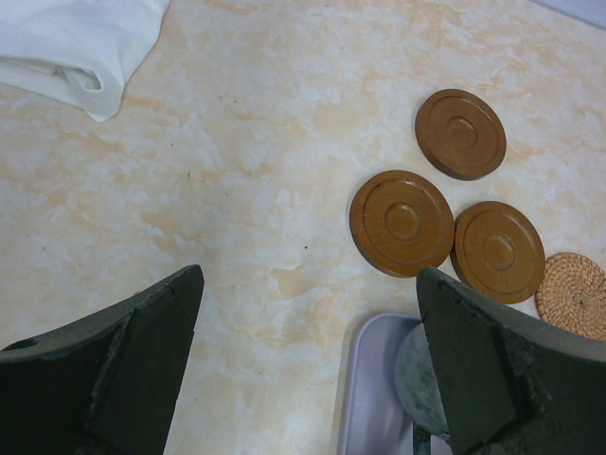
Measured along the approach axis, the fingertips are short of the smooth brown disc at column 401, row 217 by 16.7 centimetres.
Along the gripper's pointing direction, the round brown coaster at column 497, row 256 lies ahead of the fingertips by 14.7 centimetres.
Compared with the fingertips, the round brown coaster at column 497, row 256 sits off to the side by 19.7 centimetres to the right.
